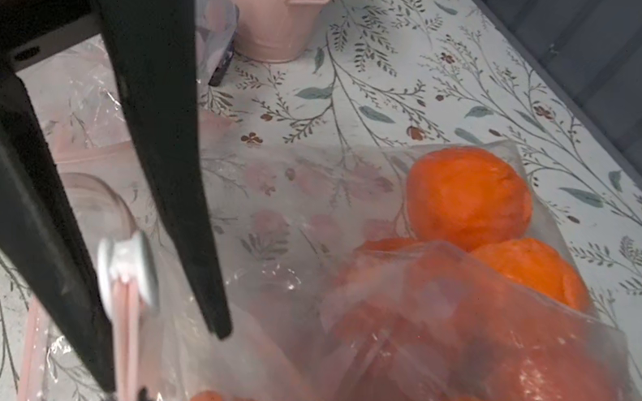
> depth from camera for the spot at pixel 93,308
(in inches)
4.2
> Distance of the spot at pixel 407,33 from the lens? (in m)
0.621
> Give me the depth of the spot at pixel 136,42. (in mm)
94
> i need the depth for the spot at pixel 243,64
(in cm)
50.2
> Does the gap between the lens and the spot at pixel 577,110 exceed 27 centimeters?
yep
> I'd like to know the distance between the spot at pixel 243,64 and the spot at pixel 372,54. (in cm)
14.1
